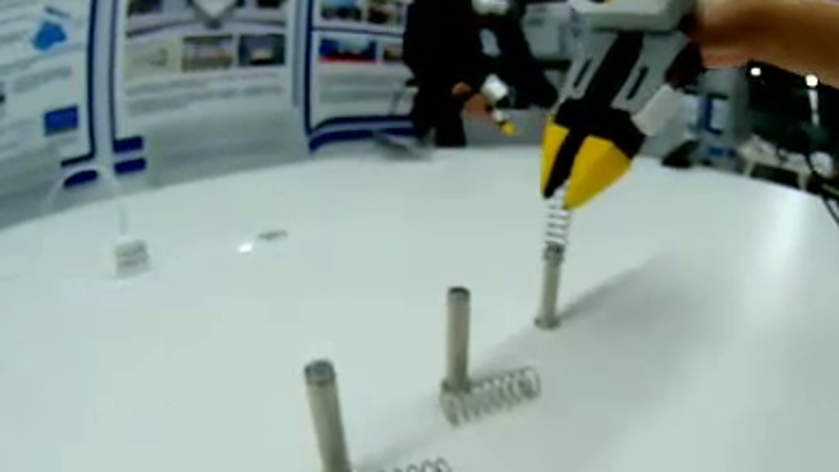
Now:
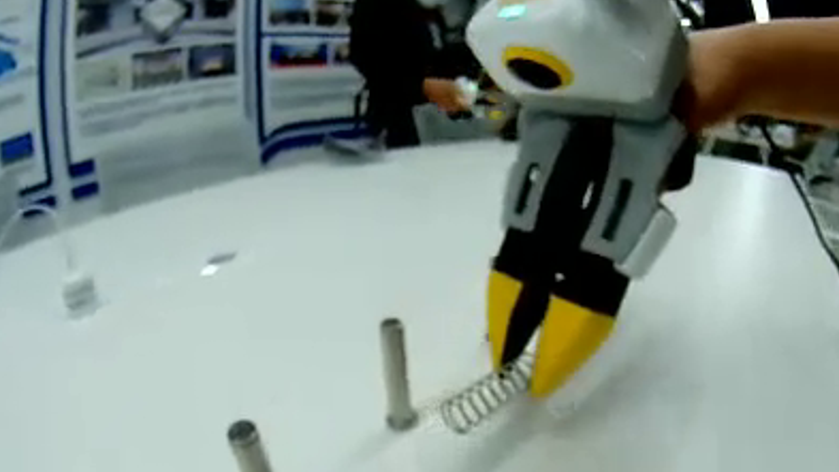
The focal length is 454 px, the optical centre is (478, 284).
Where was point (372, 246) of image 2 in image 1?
[422, 235]
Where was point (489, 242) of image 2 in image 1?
[536, 239]
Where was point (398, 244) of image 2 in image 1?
[447, 235]
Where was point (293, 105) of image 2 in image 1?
[341, 100]
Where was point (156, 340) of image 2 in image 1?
[207, 303]
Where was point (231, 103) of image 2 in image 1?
[279, 93]
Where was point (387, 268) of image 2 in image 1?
[437, 254]
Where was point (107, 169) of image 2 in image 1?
[153, 147]
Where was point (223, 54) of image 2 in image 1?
[273, 44]
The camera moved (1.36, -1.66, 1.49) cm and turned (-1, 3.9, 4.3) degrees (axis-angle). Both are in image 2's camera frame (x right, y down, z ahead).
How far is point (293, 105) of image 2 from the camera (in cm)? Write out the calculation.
Match in image 1: (341, 100)
Lens distortion: too large to triangulate
Depth ≈ 214.9 cm
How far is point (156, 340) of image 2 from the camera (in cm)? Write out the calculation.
Match in image 1: (207, 303)
Lens distortion: too large to triangulate
Depth ≈ 28.6 cm
